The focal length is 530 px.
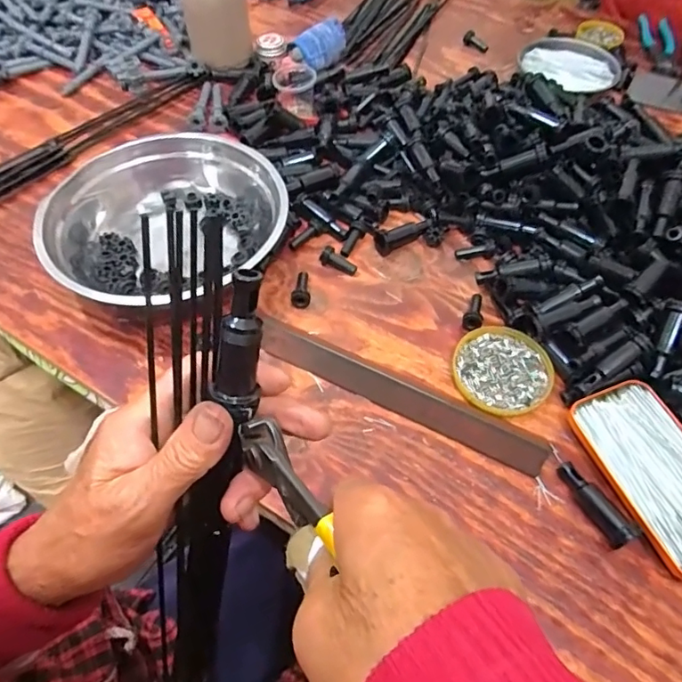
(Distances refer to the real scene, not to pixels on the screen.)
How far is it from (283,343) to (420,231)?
0.638ft

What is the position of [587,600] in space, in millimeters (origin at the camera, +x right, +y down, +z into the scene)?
(170, 179, 365)

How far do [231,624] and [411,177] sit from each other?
0.483m

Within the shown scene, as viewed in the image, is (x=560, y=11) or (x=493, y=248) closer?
(x=493, y=248)

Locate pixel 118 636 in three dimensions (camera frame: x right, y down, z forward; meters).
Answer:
(-0.171, 0.227, 0.407)

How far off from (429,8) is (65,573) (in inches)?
35.97

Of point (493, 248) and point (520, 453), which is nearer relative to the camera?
point (520, 453)

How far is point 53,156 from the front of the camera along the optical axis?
60.4 centimetres

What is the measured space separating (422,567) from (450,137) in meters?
0.527

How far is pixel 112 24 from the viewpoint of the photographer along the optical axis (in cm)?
73.7

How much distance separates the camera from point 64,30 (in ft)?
2.407

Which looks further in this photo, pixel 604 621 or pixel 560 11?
pixel 560 11

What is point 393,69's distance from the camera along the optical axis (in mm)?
708

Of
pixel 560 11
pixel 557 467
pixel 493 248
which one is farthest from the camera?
pixel 560 11

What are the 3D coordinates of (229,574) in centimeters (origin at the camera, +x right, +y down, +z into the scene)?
(-10.2, 21.3, 48.3)

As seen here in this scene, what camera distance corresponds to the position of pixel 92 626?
1.283ft

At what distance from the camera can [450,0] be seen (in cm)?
86.4

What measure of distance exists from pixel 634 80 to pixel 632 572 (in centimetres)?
64.6

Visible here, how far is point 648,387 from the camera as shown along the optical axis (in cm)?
43.7

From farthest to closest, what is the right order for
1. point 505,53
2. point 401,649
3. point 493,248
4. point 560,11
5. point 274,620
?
point 560,11
point 505,53
point 493,248
point 274,620
point 401,649

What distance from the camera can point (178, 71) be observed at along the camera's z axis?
0.705m

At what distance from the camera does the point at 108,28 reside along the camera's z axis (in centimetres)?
73.5

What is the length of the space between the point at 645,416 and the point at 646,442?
22 millimetres
